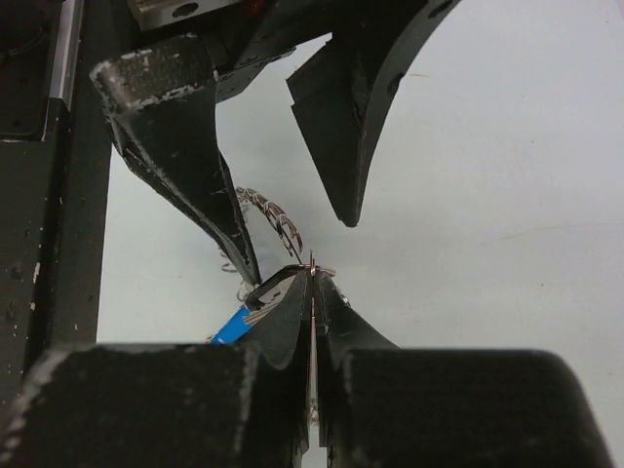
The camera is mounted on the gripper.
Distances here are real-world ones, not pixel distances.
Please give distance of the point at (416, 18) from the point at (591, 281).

0.426 m

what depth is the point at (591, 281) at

0.418 m

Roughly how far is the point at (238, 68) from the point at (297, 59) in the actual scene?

0.298 m

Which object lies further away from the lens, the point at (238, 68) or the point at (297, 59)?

The point at (297, 59)

